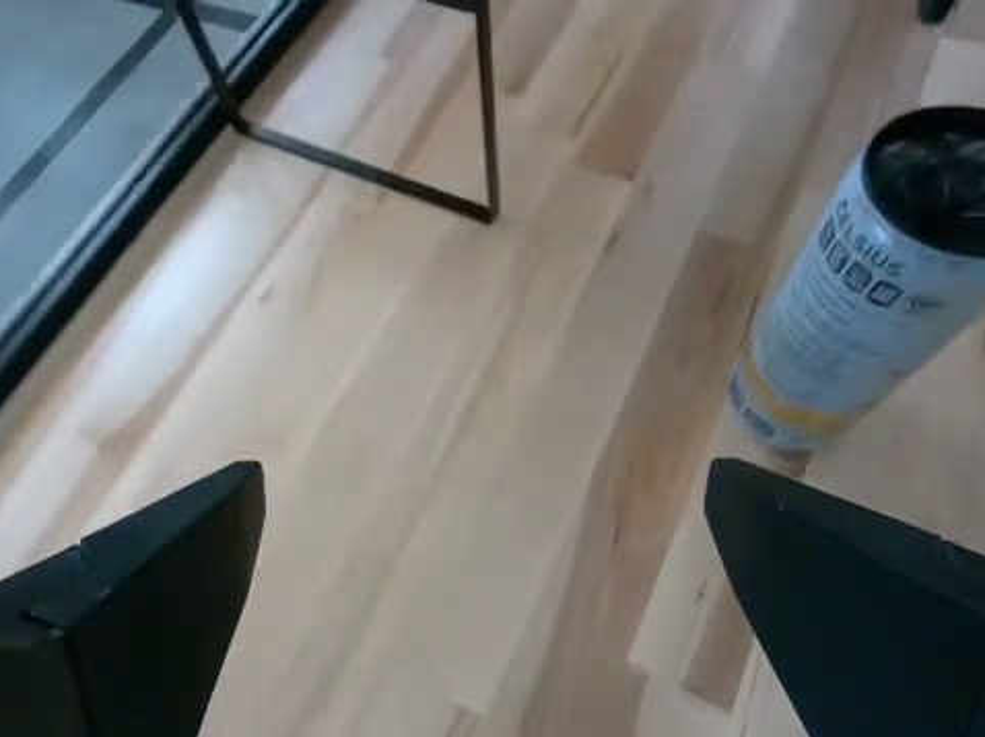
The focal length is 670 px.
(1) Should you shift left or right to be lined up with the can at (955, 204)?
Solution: That's right.
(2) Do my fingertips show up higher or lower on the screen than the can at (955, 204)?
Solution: In the 2D image, the fingertips appear lower than the can at (955, 204).
